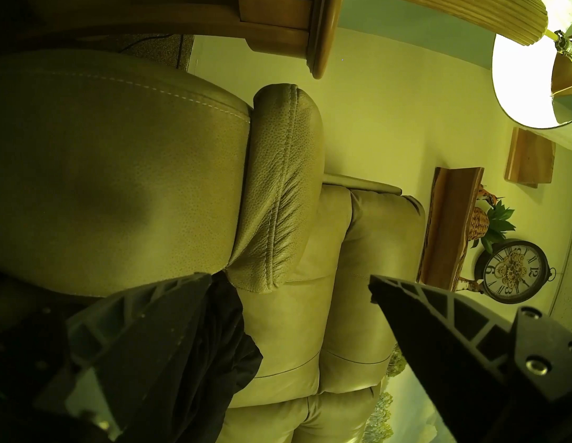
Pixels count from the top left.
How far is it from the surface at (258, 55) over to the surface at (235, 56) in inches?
4.4 inches

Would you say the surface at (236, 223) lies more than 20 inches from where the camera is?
No

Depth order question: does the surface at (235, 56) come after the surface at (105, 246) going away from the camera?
Yes

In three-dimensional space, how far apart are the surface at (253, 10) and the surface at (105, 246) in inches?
13.6 inches

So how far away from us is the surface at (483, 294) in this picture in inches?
51.2 inches

